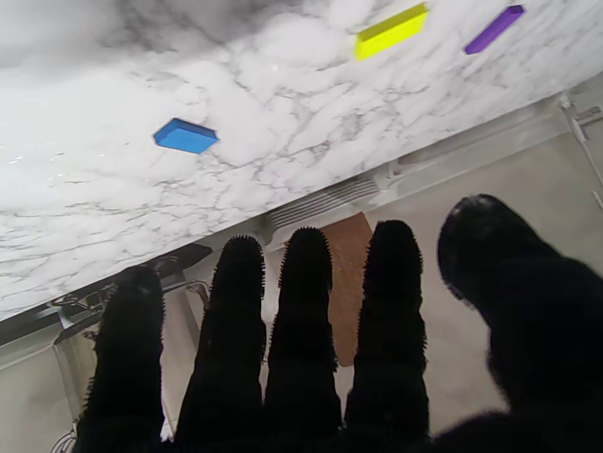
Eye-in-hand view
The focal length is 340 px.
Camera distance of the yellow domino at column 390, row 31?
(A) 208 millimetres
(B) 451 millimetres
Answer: (A) 208 millimetres
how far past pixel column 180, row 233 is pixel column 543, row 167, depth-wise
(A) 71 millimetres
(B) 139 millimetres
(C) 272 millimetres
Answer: (C) 272 millimetres
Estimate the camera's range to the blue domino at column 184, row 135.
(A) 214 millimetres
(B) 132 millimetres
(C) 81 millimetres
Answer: (A) 214 millimetres
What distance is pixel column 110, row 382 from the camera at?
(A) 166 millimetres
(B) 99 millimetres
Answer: (B) 99 millimetres
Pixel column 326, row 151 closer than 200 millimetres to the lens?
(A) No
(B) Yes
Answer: (A) No
